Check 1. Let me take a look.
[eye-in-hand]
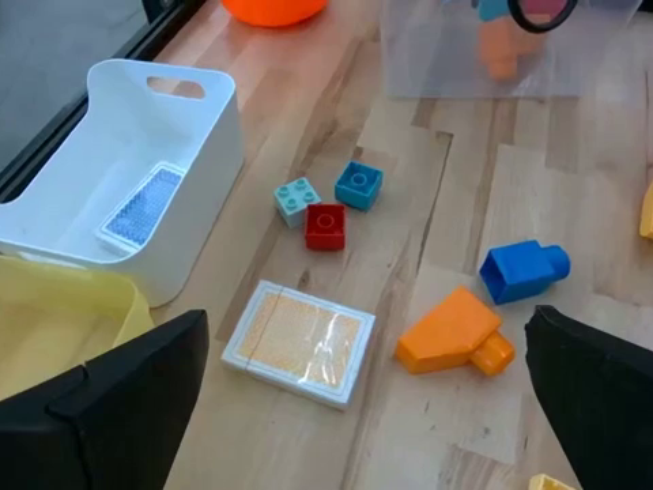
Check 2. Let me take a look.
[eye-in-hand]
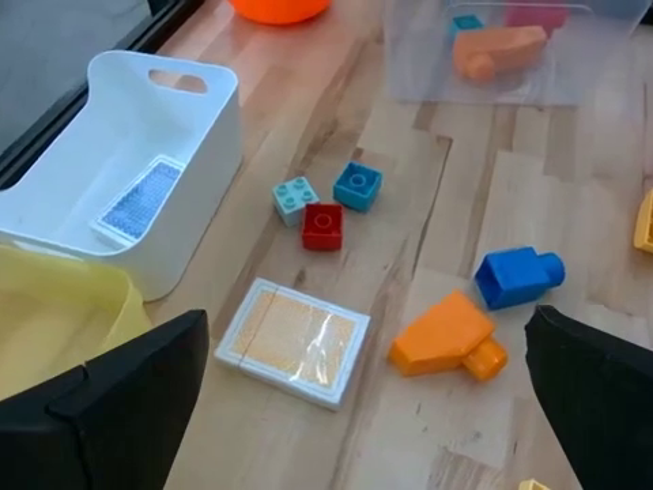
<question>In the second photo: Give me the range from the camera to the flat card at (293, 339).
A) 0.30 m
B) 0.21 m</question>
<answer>A</answer>
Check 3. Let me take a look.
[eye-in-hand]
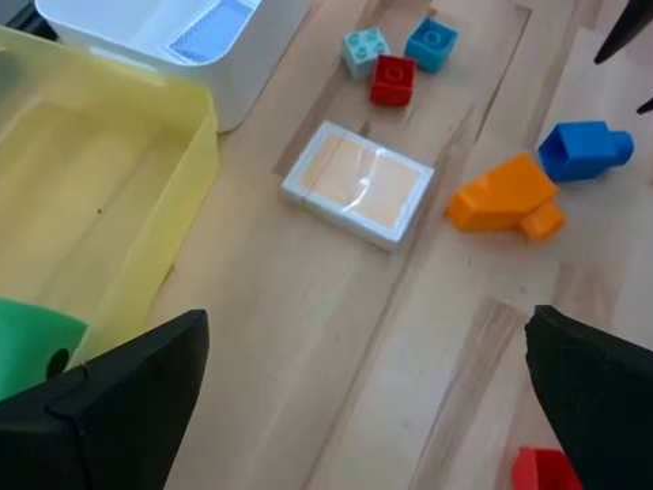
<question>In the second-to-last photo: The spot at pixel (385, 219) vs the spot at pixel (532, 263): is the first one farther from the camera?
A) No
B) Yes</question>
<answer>B</answer>
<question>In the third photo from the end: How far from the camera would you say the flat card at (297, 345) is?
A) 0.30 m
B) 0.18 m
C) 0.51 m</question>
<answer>A</answer>
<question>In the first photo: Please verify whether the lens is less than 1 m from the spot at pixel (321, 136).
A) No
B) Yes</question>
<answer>B</answer>
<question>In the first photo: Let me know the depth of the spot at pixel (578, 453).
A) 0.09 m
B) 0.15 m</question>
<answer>A</answer>
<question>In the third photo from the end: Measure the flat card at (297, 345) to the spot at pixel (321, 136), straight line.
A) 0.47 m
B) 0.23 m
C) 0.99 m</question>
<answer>B</answer>
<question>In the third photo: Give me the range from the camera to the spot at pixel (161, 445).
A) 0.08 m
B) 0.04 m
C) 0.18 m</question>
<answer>A</answer>
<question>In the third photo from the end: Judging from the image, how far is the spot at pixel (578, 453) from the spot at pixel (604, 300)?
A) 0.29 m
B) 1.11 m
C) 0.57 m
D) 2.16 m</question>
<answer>A</answer>
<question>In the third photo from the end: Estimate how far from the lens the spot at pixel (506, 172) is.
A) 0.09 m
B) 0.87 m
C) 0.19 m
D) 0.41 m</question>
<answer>D</answer>
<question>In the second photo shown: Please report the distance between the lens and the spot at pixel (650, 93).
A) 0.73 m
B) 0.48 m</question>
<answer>B</answer>
